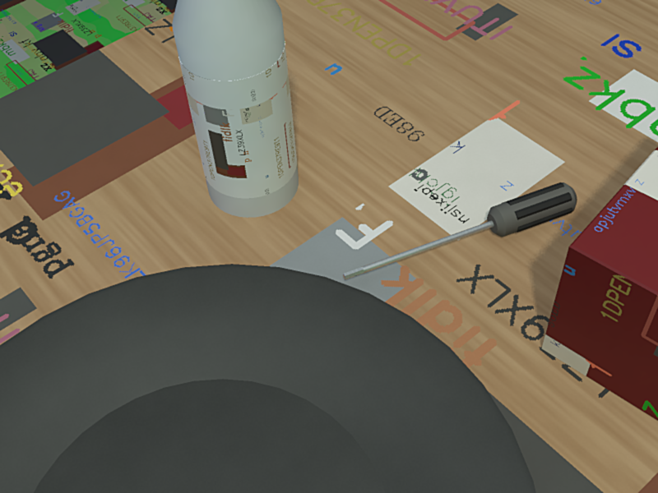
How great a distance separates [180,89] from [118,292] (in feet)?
0.56

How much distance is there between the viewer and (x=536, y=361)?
39.0 centimetres

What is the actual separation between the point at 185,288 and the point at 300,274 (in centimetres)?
5.5

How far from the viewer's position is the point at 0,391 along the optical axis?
376 millimetres

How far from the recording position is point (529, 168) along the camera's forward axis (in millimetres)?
469

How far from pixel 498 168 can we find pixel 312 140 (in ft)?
0.35

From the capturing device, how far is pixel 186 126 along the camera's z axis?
0.50 metres

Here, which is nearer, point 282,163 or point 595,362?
point 595,362

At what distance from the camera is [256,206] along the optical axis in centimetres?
44.9

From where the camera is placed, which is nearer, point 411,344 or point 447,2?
point 411,344

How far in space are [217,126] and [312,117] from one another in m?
0.11

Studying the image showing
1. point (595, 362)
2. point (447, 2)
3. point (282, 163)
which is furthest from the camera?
point (447, 2)

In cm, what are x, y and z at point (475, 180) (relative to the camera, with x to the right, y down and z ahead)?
(8.0, -3.6, 46.5)

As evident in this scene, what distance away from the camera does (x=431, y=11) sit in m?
0.57

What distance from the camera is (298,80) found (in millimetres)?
527

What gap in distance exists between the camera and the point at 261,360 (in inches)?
15.30

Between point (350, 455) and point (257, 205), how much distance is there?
14.8cm

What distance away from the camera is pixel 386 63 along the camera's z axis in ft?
1.75

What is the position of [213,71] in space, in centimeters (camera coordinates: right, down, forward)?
(-5.2, -7.8, 38.1)

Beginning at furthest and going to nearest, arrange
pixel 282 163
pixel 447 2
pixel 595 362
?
pixel 447 2 > pixel 282 163 > pixel 595 362

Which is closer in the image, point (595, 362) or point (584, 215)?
point (595, 362)

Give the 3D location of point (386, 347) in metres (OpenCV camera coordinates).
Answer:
(0.026, 0.045, 0.382)

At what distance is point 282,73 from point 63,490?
0.21m
